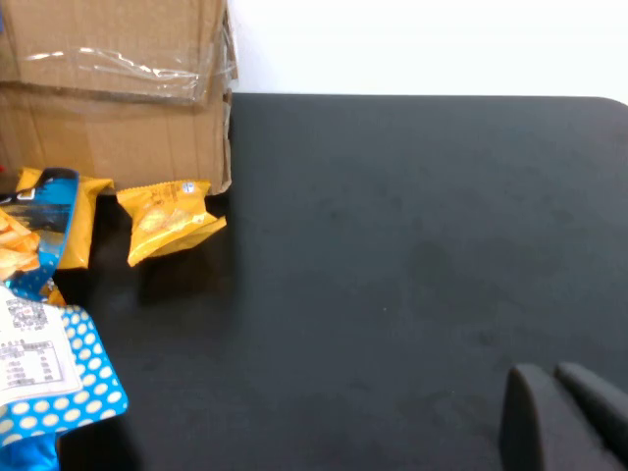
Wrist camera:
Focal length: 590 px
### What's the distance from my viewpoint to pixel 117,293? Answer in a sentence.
Measured from the camera, pixel 117,293 is 40.5cm away.

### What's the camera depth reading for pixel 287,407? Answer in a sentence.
The photo places pixel 287,407 at a depth of 35.3cm.

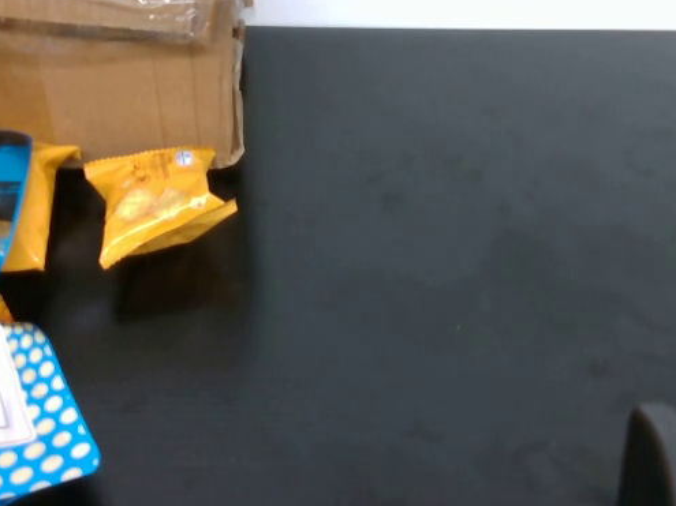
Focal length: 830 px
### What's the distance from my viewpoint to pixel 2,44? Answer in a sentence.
Measured from the camera, pixel 2,44 is 41.2cm away.

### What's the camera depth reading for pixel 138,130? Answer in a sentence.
The photo places pixel 138,130 at a depth of 46.6cm.

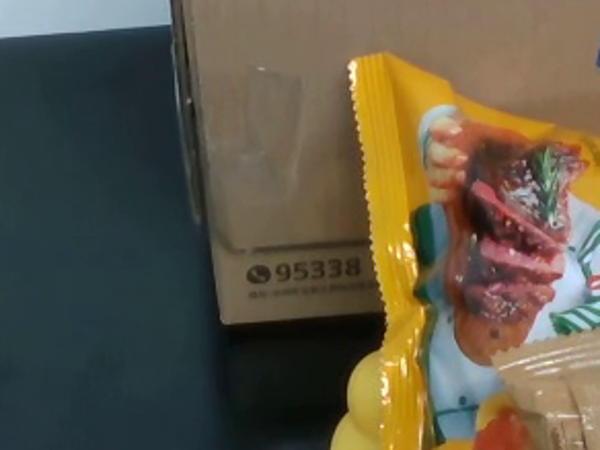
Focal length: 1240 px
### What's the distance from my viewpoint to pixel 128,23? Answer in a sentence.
Measured from the camera, pixel 128,23 is 61.6cm away.

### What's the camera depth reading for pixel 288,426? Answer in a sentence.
The photo places pixel 288,426 at a depth of 41.3cm.

